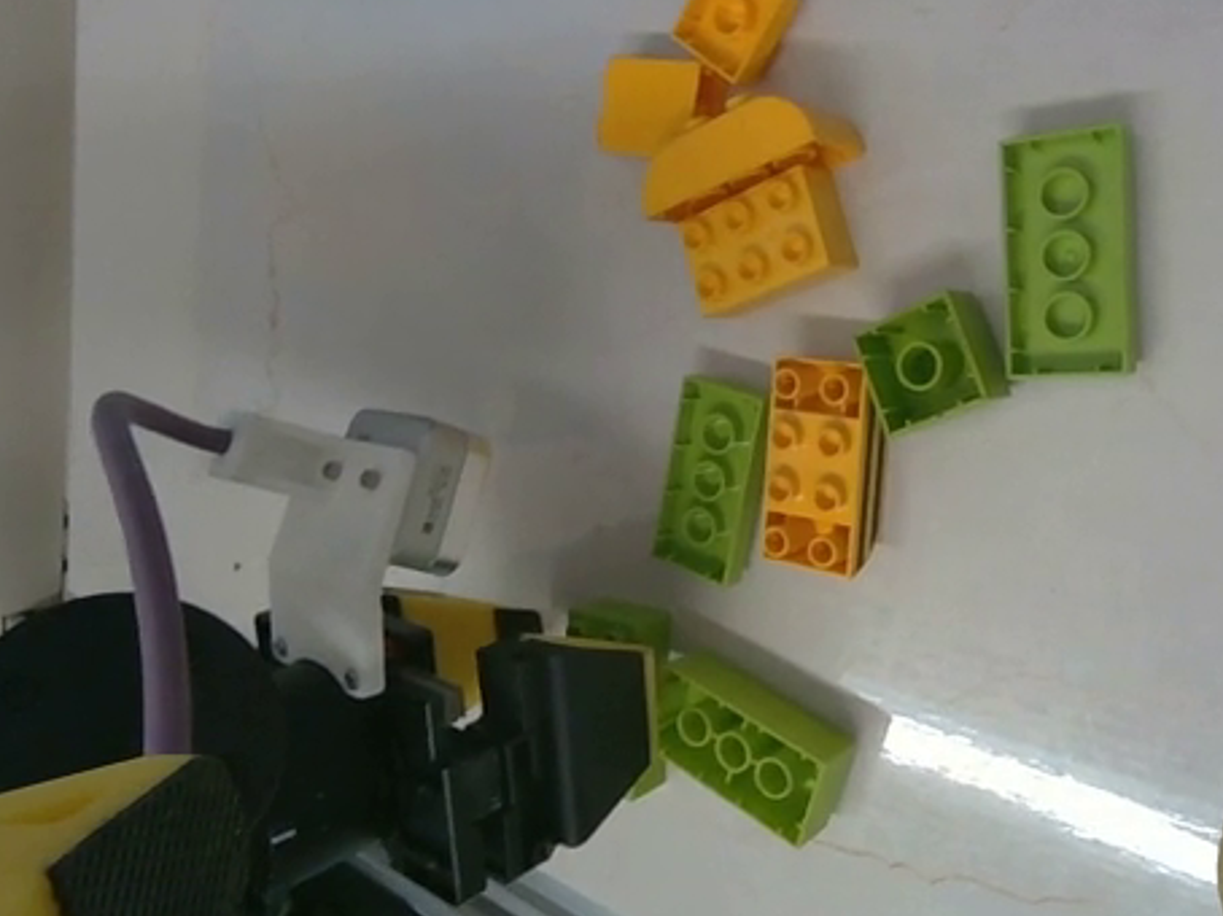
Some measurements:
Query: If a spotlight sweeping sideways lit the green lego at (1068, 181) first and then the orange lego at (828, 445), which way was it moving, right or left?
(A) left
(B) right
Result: A
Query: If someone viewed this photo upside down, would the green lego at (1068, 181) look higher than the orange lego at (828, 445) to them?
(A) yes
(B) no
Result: B
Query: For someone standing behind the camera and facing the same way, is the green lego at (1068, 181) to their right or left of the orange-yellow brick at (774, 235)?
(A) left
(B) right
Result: B
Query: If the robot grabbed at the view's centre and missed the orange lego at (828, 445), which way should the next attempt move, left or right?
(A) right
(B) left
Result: A
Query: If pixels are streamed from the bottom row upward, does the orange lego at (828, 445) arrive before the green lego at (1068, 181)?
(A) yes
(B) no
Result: A
